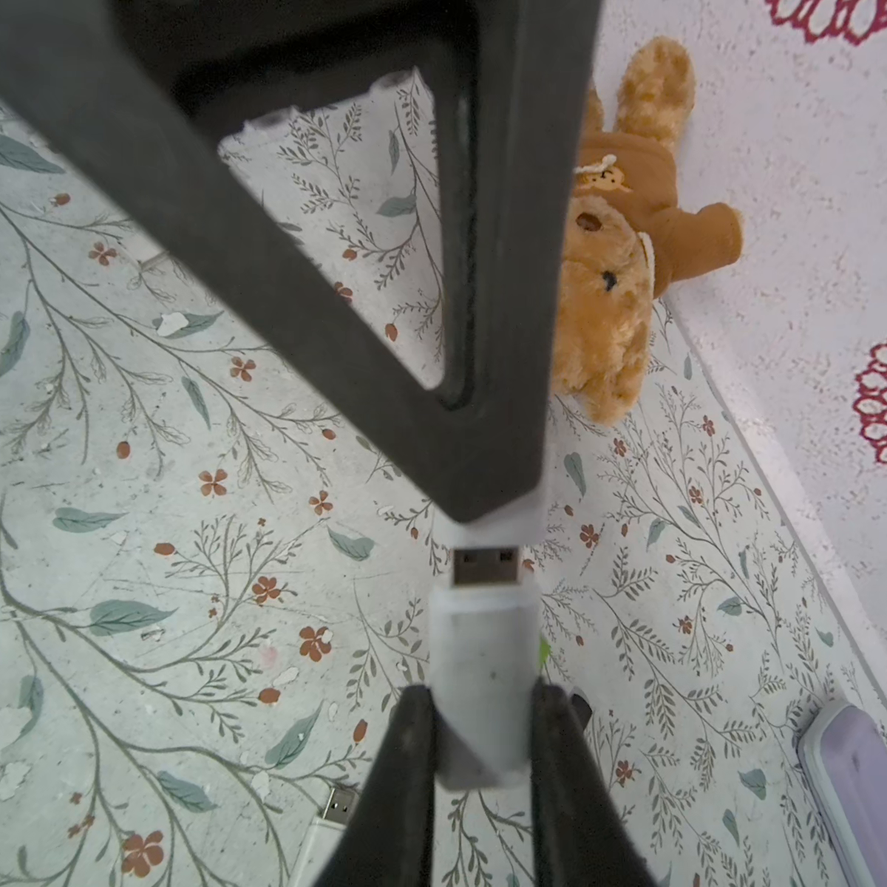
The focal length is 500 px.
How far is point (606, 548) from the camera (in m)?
0.376
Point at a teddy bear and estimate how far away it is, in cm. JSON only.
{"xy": [639, 245], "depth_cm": 33.4}
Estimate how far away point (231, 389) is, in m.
0.276
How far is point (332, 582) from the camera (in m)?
0.271
